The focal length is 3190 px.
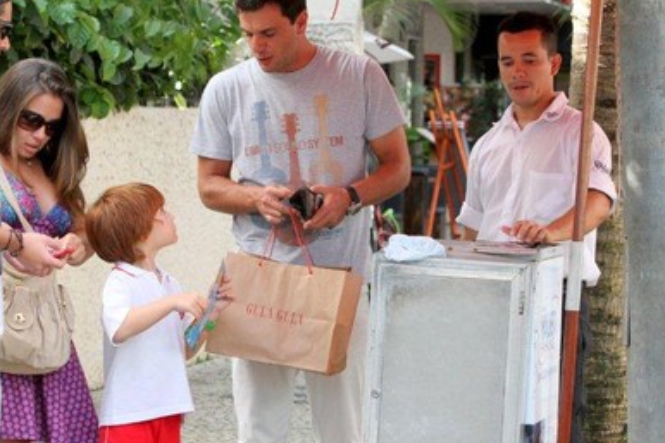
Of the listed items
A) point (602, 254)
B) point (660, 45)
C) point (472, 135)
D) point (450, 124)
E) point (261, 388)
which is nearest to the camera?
point (660, 45)

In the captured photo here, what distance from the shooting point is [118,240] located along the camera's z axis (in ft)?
30.4

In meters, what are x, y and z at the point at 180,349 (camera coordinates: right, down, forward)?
(-0.45, 0.38, 9.37)

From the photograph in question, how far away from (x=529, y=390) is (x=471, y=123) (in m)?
30.0

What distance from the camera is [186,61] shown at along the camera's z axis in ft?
57.3

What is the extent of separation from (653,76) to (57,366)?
2.06 m

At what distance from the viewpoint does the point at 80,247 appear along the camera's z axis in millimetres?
9256

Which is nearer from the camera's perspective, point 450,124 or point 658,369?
point 658,369

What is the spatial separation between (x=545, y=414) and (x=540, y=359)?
9.5 inches

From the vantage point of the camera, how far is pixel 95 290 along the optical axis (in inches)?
706

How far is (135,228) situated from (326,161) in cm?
101

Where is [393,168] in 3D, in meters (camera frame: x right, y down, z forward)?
(0.19, -0.17, 10.15)

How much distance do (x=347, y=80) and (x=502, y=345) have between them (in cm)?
152

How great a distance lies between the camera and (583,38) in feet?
40.6

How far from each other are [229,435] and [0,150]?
6.54 meters

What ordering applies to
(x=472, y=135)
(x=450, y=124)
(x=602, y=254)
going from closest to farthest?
(x=602, y=254) → (x=450, y=124) → (x=472, y=135)

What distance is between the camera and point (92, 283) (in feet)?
58.4

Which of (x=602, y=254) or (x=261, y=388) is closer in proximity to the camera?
(x=261, y=388)

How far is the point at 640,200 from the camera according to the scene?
8455mm

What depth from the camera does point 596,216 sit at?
9674 millimetres

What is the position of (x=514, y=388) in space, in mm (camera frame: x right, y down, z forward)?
(508, 467, 8908)

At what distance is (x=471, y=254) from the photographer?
29.8ft
